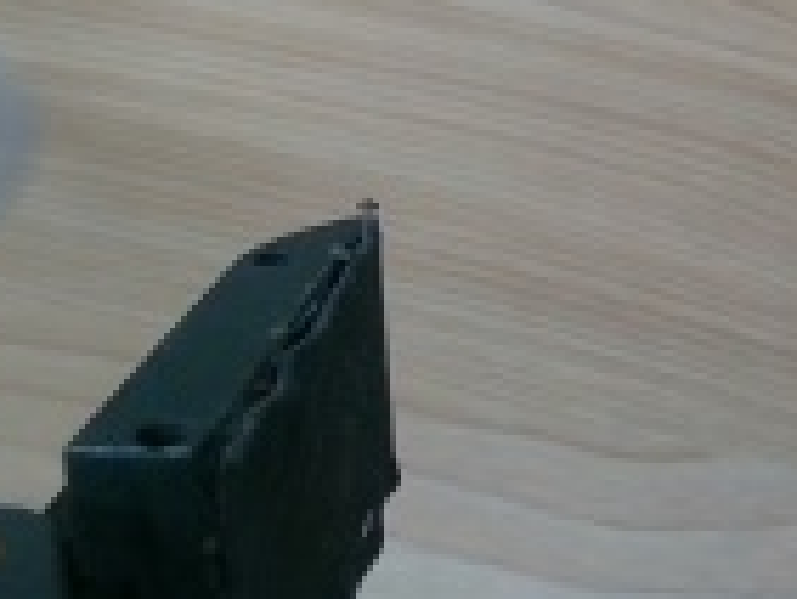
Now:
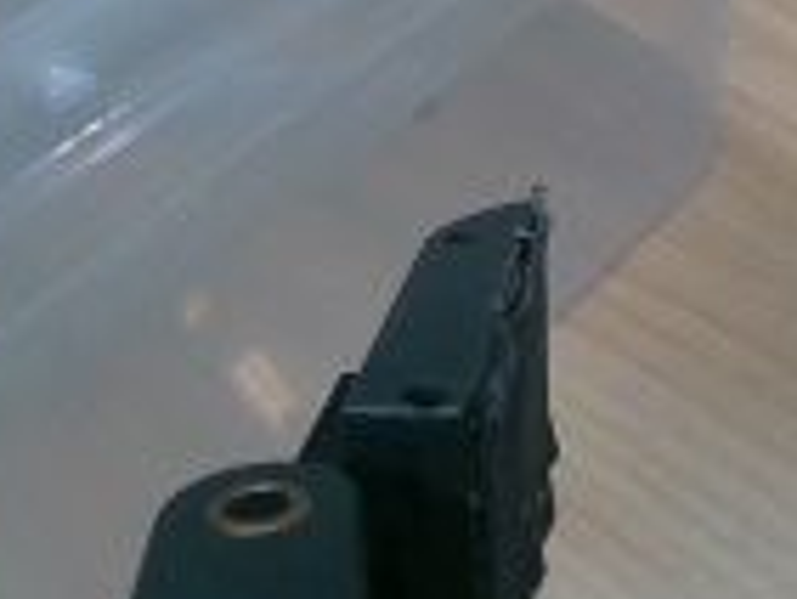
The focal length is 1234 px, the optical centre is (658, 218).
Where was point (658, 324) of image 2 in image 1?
out of view
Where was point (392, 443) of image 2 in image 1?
on the gripper
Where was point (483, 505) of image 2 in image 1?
on the gripper
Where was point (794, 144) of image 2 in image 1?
[128, 104]
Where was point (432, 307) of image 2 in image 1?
on the gripper
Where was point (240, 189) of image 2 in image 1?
out of view
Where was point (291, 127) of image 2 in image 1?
out of view
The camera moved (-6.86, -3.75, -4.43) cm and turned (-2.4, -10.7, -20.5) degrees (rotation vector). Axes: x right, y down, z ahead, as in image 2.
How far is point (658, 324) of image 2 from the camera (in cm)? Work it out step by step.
Same point in image 1: out of view, so can't triangulate
Estimated depth ≈ 24.6 cm
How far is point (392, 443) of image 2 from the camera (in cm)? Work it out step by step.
Same point in image 1: it moves with the camera, so can't triangulate
Estimated depth ≈ 7.3 cm
